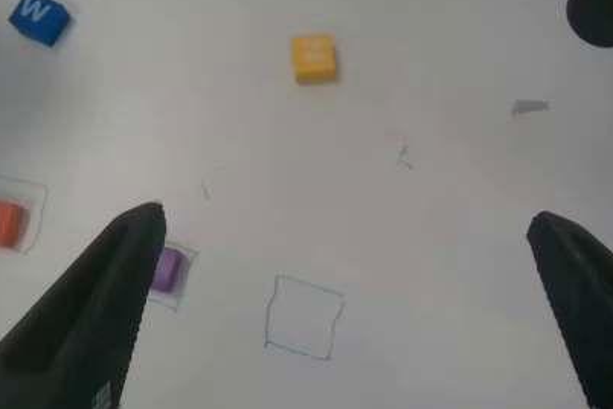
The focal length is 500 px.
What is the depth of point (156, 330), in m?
0.341
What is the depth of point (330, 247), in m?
0.354
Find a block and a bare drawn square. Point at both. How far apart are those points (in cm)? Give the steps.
Block: pixel (41, 17), depth ≈ 35.7 cm
Bare drawn square: pixel (305, 307), depth ≈ 34.7 cm
Difference across the image ≈ 28.4 cm
Depth difference = 35.7 - 34.7 = 1.0 cm
Distance = √(difference across the image² + depth difference²) = √(28.4² + 1.0²) = 28.4 cm
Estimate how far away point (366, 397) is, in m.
0.339
